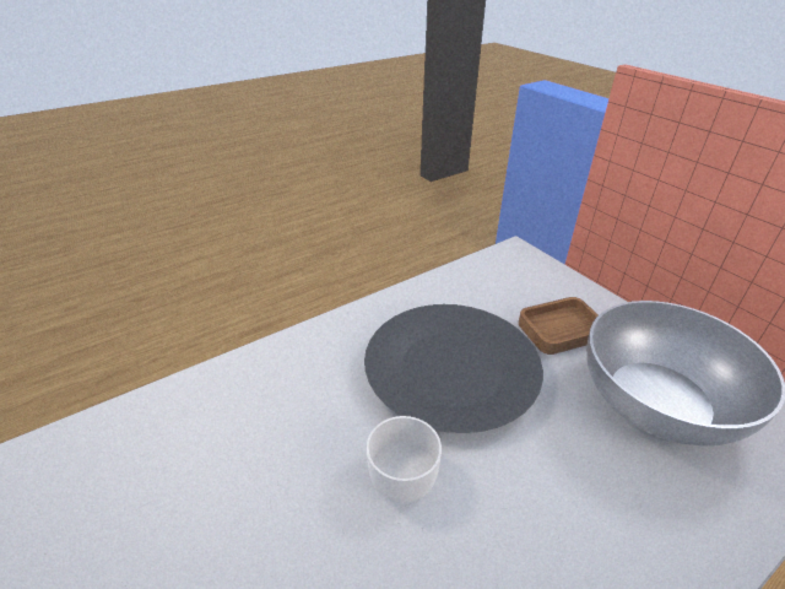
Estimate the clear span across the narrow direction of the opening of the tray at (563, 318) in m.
0.068 m
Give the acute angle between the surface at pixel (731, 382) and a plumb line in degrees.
40 deg
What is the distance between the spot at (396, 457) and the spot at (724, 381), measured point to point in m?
0.409 m
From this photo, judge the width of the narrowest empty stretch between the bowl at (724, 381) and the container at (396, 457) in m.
0.194 m
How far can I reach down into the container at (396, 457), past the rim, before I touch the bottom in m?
0.038 m
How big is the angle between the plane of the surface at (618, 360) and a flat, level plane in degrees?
36 deg
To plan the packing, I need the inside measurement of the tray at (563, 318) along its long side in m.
0.093 m
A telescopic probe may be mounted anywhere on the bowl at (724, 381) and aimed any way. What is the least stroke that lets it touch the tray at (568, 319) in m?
0.022 m
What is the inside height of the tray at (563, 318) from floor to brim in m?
0.015 m
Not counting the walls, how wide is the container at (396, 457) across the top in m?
0.071 m
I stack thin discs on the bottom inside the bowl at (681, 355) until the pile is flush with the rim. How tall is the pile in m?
0.070 m
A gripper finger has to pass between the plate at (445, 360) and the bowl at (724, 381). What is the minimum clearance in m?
0.053 m
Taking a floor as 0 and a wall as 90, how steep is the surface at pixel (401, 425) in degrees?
88 deg
